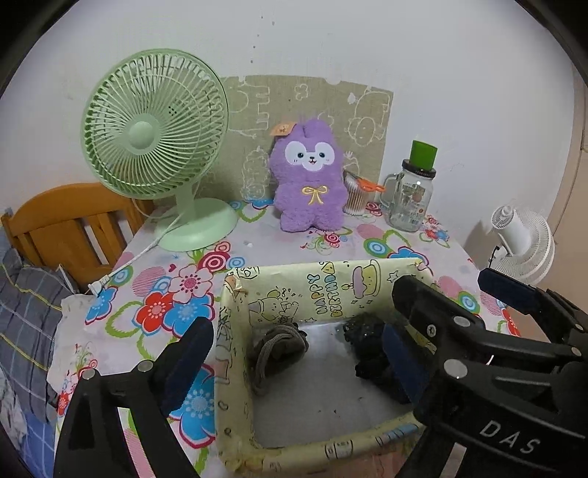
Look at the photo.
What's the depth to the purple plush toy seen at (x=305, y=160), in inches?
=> 14.6 inches.
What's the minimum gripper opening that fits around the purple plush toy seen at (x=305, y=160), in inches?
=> 4.7 inches.
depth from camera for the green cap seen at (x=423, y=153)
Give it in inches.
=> 13.4 inches.
